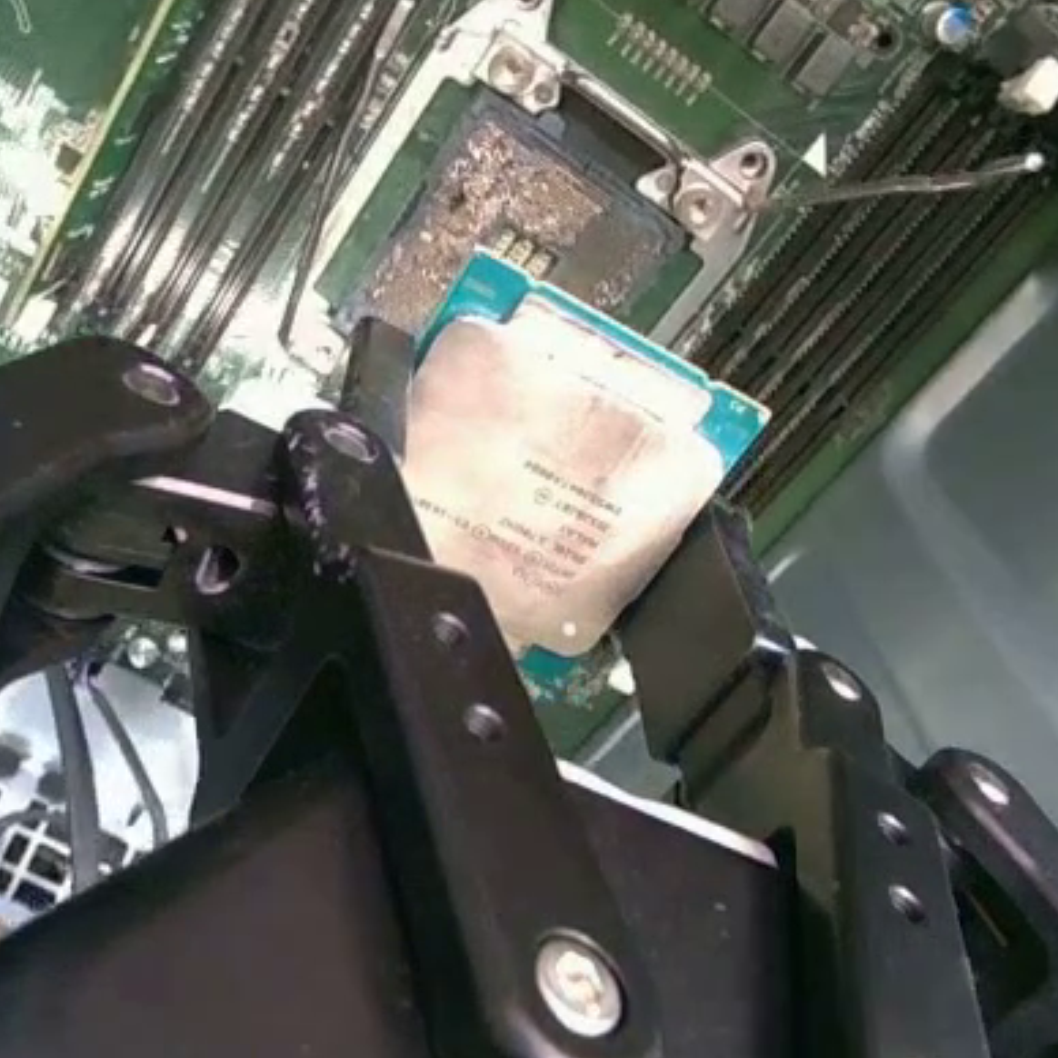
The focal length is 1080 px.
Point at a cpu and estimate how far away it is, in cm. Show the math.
Location: (552, 481)
Endpoints: (414, 376), (666, 558)
Apparent size = √((666 - 414)² + (558 - 376)²) = 311 px
Physical size ≈ 4.4 cm
Distance = focal length · physical size / apparent size = 1080 · 4.4 / 311 = 15.3 cm
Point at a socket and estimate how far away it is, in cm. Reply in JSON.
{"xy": [511, 205], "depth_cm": 22.5}
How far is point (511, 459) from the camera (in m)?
0.143
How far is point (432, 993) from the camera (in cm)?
6.5
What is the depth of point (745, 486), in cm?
25.6
